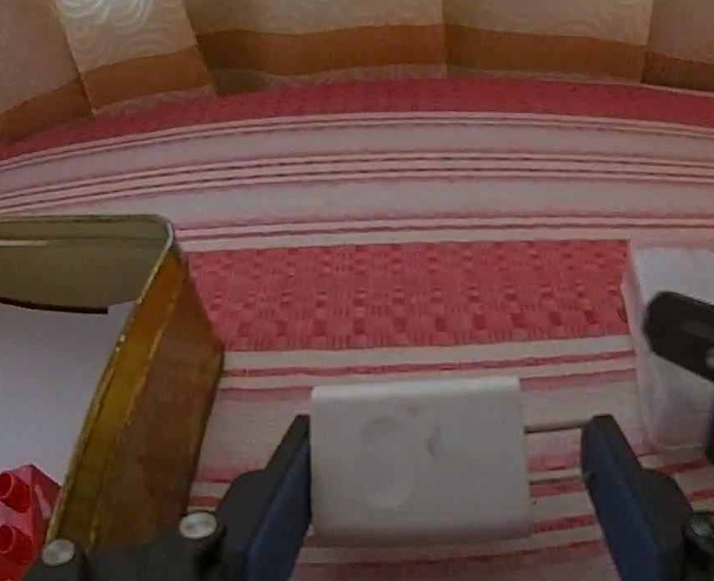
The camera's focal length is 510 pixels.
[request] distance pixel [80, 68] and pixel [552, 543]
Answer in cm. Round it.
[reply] 38 cm
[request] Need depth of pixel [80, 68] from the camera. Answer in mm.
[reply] 293 mm
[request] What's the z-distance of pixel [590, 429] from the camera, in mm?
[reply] 102 mm
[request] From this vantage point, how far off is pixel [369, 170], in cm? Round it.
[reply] 25 cm
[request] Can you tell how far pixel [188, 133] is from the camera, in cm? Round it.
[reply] 29 cm
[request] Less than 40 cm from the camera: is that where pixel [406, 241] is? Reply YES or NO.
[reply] YES
